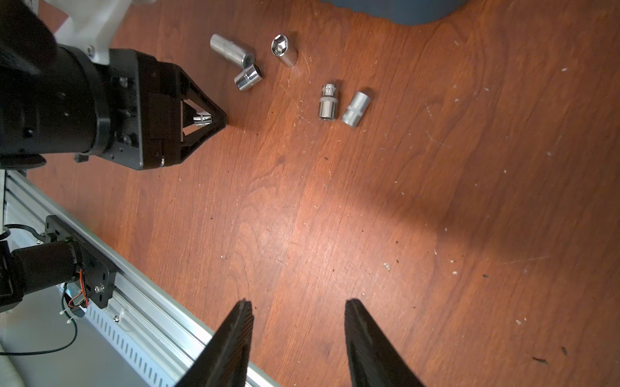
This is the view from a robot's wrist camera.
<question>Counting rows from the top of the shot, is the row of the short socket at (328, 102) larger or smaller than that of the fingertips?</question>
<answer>Smaller.</answer>
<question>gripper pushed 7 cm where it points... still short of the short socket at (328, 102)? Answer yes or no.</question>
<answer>Yes.</answer>
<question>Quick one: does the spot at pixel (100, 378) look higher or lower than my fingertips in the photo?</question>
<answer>Lower.</answer>
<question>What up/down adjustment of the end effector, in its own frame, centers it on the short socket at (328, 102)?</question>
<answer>6.9 cm up.</answer>
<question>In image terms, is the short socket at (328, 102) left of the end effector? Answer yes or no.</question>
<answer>No.</answer>
